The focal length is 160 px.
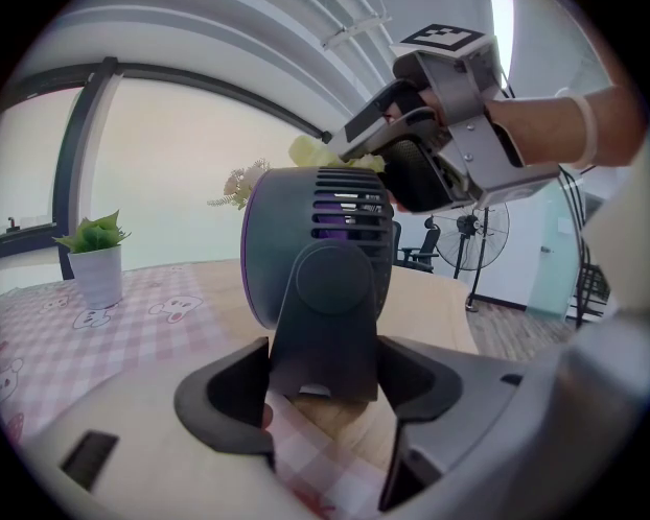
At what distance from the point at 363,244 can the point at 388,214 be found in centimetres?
3.0

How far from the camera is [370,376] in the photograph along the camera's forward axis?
0.289 ft

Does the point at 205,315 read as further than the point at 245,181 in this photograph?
No

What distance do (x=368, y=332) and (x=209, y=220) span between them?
101.8cm

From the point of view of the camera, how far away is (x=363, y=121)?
0.099 meters

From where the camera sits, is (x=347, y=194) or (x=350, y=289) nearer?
(x=350, y=289)

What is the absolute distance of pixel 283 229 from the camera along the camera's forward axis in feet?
0.323

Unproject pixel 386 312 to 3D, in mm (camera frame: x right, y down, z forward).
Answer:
(104, 90, 251)

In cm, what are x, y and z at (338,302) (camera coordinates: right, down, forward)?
(0.7, 2.4, 8.7)

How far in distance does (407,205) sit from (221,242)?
39.77 inches

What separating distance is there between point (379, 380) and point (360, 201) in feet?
0.418

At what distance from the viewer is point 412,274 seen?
1.754 feet

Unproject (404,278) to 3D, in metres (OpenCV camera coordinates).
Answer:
(0.255, 0.058, 0.470)

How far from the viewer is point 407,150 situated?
0.390 ft

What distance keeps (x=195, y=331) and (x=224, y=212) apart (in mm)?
907

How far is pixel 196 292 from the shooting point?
0.818ft

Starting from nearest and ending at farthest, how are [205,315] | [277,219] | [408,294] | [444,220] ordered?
1. [277,219]
2. [205,315]
3. [408,294]
4. [444,220]

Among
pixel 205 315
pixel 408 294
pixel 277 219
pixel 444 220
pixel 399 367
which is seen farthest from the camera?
pixel 444 220

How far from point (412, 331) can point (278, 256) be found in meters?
0.211

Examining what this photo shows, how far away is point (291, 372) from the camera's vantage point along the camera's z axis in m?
0.090

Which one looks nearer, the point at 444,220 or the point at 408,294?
the point at 408,294

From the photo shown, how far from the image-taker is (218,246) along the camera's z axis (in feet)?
2.781

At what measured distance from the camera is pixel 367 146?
0.110 meters
